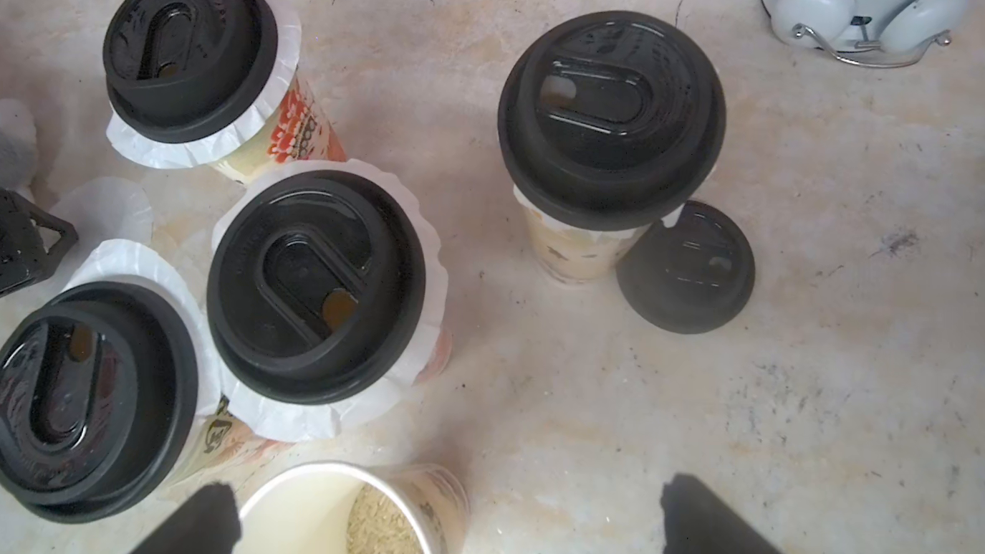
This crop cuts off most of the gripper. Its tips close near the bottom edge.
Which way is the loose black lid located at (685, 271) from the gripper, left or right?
right
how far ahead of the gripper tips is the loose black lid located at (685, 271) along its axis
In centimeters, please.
22.7 cm
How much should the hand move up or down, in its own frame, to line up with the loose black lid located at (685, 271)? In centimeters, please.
down: 7.2 cm
